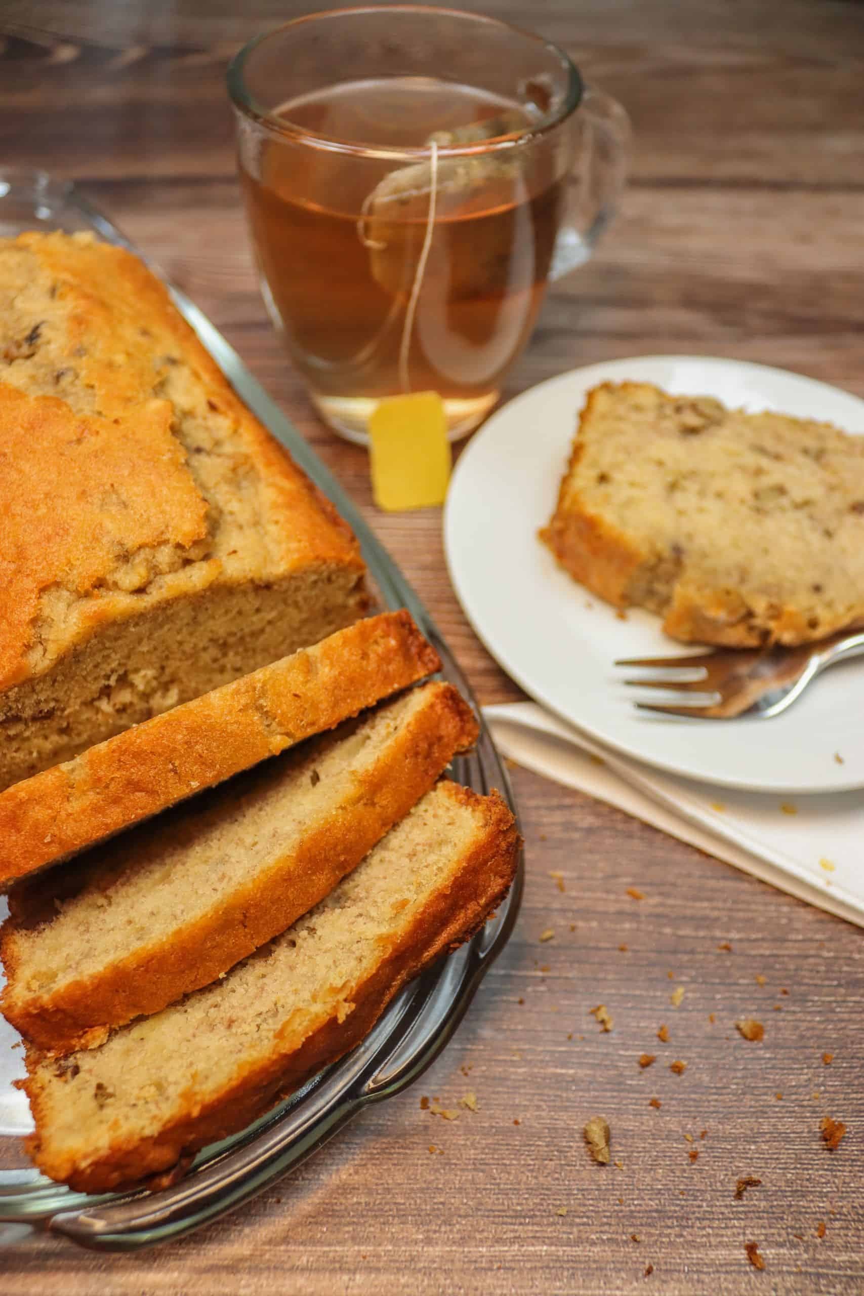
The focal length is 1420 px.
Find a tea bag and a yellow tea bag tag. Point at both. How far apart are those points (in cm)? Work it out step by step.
Tea bag: pixel (443, 193), depth ≈ 33.8 cm
Yellow tea bag tag: pixel (409, 451), depth ≈ 38.2 cm
Gap across the image ≈ 5.6 cm
Depth gap = 38.2 - 33.8 = 4.4 cm
Total distance = sqrt(gap across the image^2 + depth gap^2) = sqrt(5.6^2 + 4.4^2) = 7.1 cm
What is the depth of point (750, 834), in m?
0.315
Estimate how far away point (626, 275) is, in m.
0.482
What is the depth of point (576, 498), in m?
0.353
